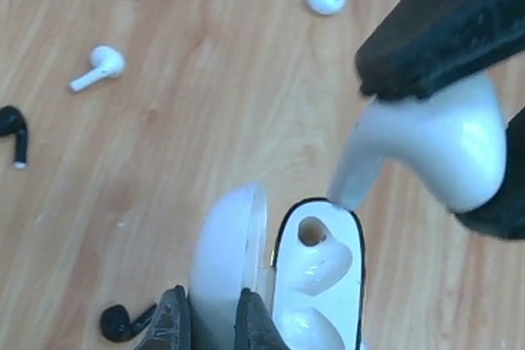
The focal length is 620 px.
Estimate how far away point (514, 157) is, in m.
0.076
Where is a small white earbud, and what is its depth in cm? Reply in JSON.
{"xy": [106, 60], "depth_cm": 32.9}
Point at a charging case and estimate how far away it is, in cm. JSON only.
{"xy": [306, 281], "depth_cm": 15.3}
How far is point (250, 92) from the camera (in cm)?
35.5
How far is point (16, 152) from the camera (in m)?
0.313
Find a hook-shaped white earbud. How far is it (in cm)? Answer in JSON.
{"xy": [441, 132], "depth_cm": 7.3}
